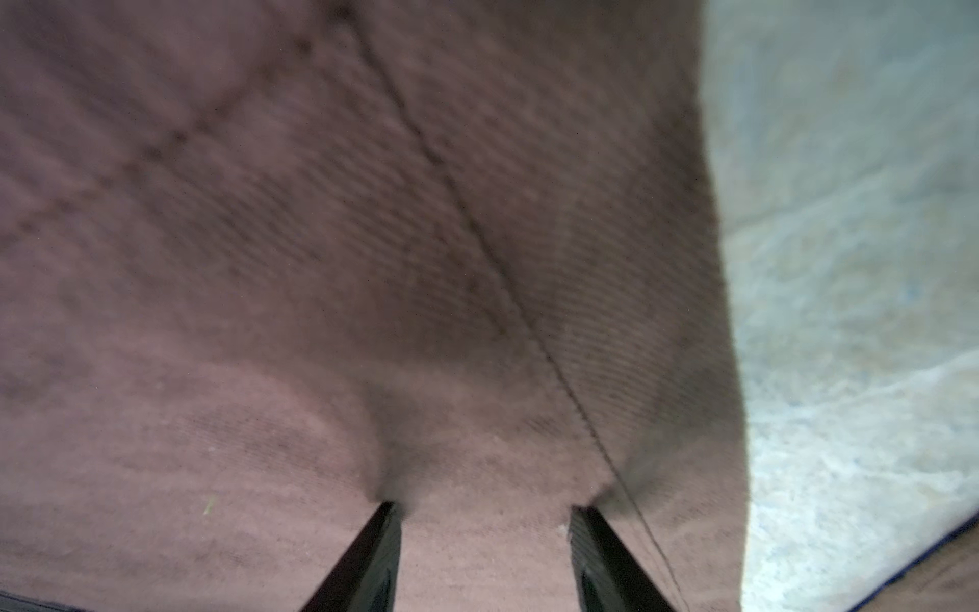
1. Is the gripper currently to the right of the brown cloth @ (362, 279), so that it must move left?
Yep
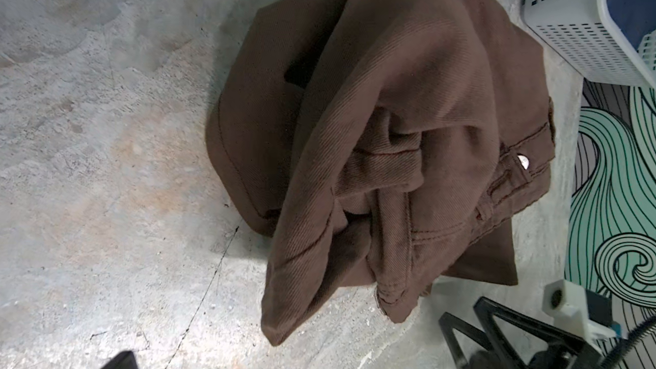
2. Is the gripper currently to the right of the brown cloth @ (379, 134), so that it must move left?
Nope
